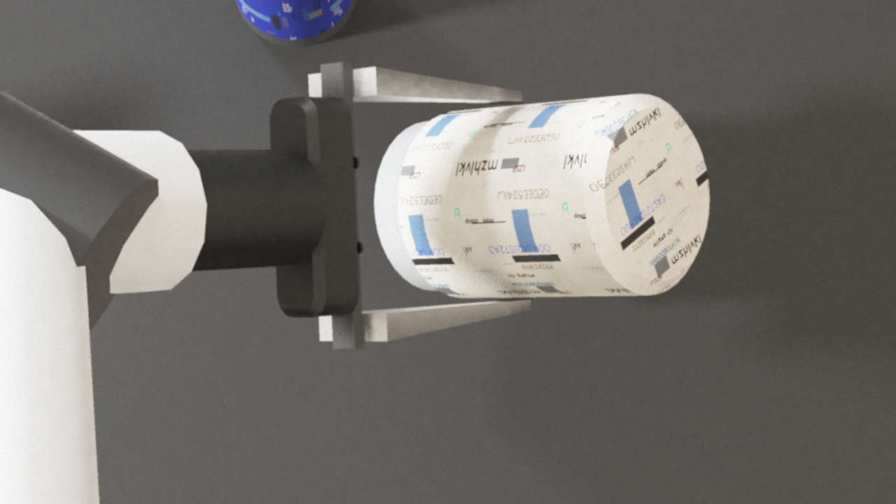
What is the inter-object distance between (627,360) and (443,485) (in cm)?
11.1

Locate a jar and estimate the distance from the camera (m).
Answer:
(545, 199), 0.895 m

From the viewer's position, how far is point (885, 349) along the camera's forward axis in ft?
3.498

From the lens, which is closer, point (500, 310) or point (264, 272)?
point (500, 310)

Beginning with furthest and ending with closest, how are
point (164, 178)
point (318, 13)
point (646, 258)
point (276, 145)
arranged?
1. point (318, 13)
2. point (646, 258)
3. point (276, 145)
4. point (164, 178)

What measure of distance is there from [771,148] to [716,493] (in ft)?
0.583

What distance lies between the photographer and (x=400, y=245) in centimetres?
96.3

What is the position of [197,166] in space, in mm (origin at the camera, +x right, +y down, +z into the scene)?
(-92, -32, 784)

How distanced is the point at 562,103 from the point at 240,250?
19.1cm

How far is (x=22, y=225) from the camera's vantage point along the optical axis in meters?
0.688

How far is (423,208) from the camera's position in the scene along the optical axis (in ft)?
3.092

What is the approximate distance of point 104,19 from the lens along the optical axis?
1.092 m

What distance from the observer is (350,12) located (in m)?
1.090

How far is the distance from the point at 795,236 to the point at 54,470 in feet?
1.832

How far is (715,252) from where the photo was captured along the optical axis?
107.4 centimetres

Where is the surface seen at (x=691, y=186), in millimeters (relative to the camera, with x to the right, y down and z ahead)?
(106, -28, 926)

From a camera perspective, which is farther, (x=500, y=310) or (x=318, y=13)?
(x=318, y=13)

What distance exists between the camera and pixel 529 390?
3.481 ft
